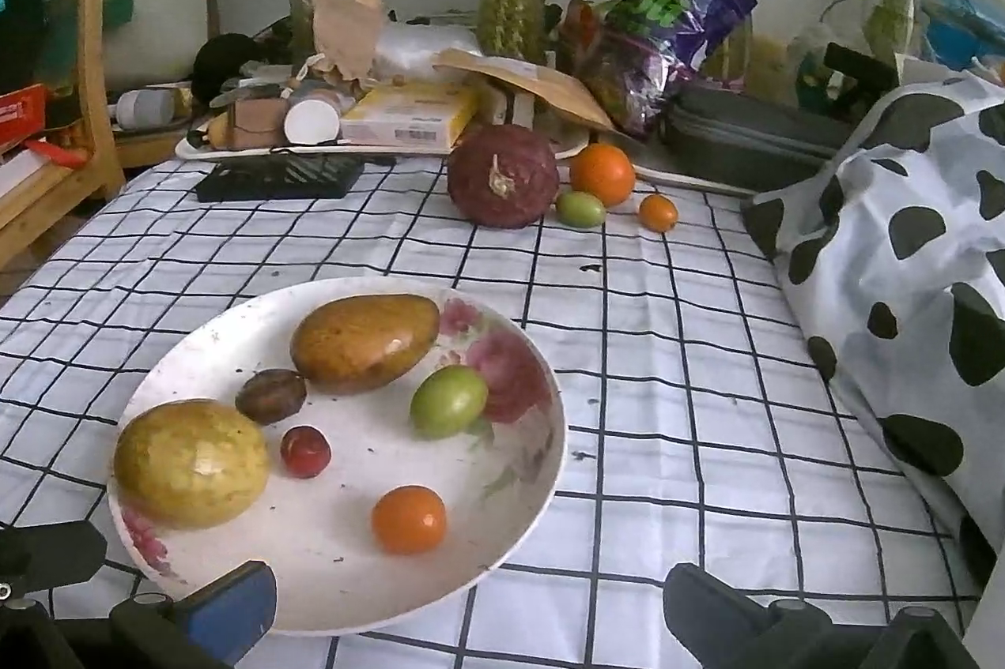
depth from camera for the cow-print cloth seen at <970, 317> approximately 23.5 cm
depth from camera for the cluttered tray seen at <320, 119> approximately 48.7 cm
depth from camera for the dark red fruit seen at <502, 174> approximately 36.6 cm
